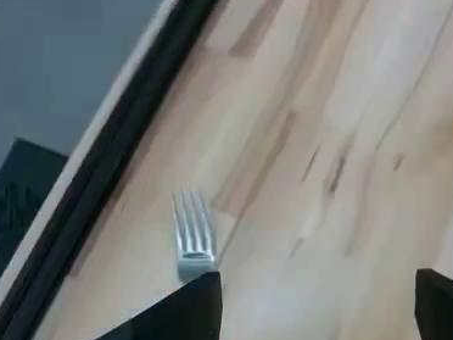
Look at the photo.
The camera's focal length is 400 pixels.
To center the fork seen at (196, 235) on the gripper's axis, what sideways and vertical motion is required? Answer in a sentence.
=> Move 6.8 cm to the left and 4.8 cm down.
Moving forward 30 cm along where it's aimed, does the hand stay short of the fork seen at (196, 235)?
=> No
